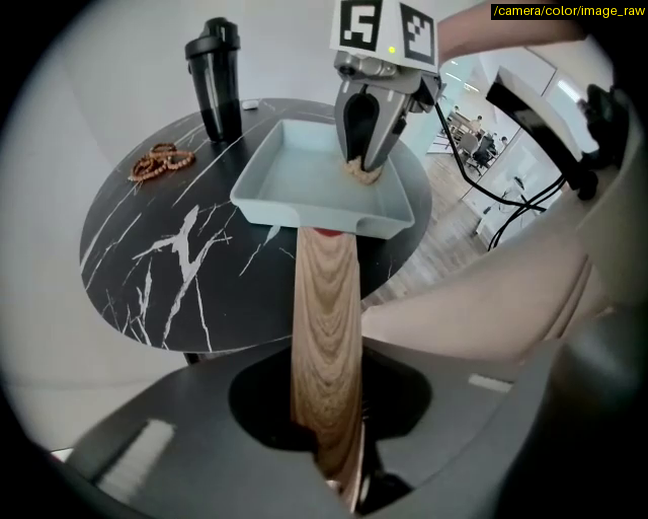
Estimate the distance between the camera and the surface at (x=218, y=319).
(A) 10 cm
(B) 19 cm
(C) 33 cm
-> A
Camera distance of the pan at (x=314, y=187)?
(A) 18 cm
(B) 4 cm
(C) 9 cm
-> A
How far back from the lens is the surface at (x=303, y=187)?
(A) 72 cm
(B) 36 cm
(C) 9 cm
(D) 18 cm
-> D
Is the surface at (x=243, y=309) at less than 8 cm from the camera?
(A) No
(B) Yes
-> A
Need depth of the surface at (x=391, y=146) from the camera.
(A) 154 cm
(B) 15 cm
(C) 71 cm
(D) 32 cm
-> B
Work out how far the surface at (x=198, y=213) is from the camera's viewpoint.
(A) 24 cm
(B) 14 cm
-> B
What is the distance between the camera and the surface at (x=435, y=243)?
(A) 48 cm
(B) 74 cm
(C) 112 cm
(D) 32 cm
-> C
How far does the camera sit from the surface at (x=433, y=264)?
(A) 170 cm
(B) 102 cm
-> B
